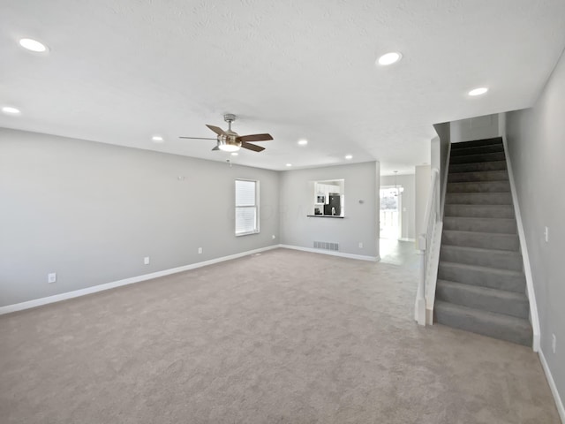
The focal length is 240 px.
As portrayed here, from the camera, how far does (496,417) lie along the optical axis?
164cm

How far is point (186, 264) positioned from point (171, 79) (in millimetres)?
4145

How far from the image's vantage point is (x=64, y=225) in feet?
12.2

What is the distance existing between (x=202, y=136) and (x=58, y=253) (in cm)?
279

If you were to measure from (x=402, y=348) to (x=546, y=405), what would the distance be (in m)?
0.97

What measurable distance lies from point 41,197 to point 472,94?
5.46 metres

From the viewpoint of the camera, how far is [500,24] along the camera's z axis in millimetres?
1380

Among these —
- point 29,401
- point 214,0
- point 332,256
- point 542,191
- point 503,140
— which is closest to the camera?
point 214,0

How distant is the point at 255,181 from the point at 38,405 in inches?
225

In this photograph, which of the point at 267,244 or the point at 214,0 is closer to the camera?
the point at 214,0

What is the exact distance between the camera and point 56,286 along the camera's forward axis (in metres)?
3.67

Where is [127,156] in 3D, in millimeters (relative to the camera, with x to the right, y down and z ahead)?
(-2758, -982, 4352)

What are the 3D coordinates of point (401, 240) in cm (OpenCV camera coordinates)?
(431, 104, 888)

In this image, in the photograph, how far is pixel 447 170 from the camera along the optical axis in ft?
14.6

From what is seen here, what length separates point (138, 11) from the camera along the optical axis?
128 cm

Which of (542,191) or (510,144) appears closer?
(542,191)

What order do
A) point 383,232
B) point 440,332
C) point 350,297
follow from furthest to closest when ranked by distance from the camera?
1. point 383,232
2. point 350,297
3. point 440,332

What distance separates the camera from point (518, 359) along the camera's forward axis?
221 centimetres

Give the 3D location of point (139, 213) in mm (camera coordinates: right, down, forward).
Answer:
(-2652, 24, 4520)

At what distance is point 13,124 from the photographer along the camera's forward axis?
309 cm

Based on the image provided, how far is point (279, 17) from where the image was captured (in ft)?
4.35

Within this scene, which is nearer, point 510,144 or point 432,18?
point 432,18

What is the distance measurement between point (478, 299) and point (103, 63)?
4.22 m
